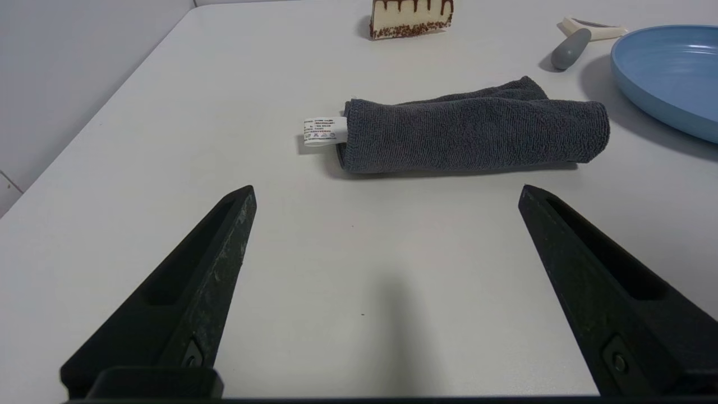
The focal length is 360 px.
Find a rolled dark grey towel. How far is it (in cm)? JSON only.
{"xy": [471, 132], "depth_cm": 22.9}
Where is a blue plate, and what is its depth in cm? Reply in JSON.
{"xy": [644, 90], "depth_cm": 27.0}
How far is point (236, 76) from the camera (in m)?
0.372
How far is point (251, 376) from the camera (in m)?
0.164
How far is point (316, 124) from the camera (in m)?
0.276
